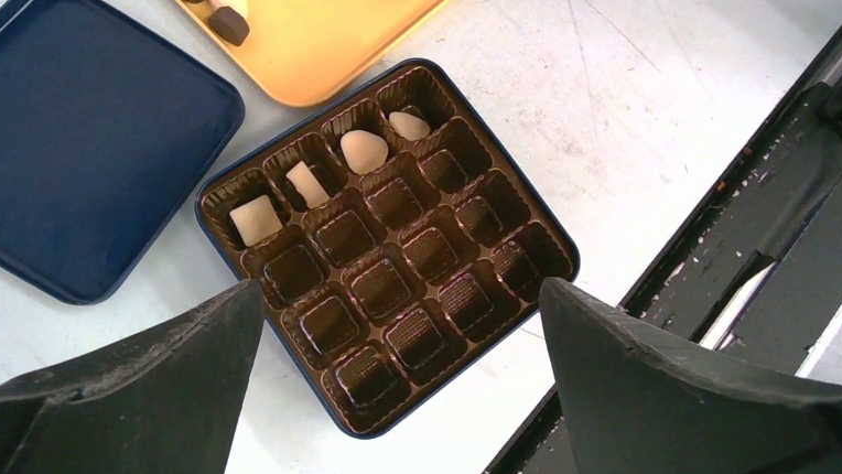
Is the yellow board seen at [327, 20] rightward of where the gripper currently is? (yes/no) No
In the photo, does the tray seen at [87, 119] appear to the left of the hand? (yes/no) Yes
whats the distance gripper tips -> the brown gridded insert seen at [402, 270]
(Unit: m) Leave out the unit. 0.17
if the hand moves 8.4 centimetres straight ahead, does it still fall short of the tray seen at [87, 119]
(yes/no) Yes
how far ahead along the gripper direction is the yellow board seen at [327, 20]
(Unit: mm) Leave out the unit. 283
